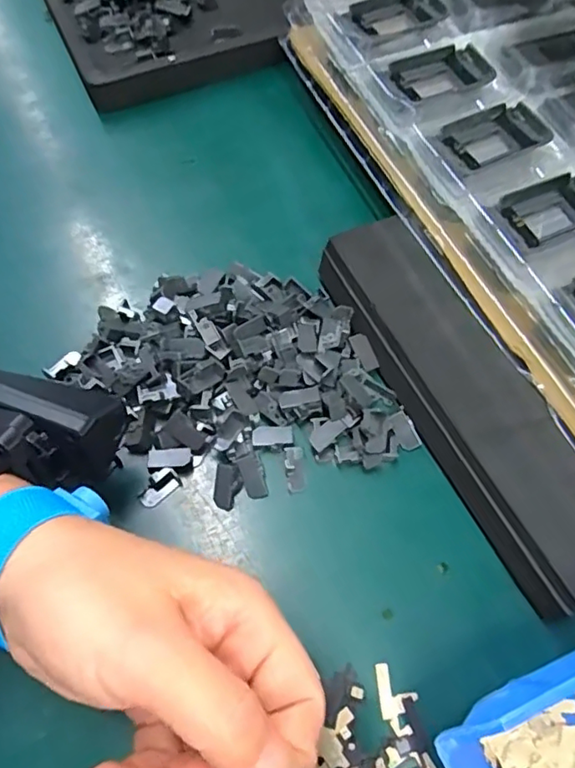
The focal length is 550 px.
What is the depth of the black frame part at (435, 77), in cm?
33.6
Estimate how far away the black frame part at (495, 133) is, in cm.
31.6
